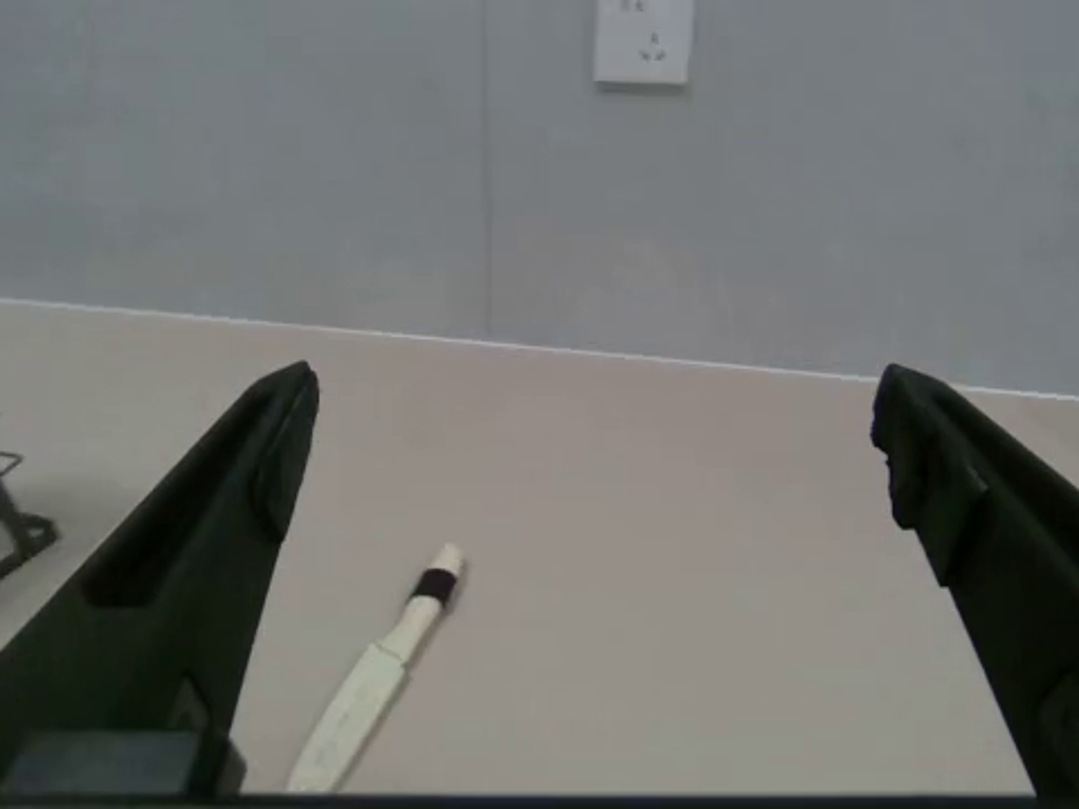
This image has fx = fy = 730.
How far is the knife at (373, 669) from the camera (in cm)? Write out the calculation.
Real size ≈ 2.8 cm
Edges: (357, 660), (403, 688)
Size in the image = √((403 − 357)² + (688 − 660)²) = 54 px
Distance = focal length × real size ÷ size in the image = 730 × 2.8 ÷ 54 = 37.9 cm
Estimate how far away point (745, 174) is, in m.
0.699
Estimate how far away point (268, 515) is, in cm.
10.0
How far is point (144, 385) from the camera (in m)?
0.632
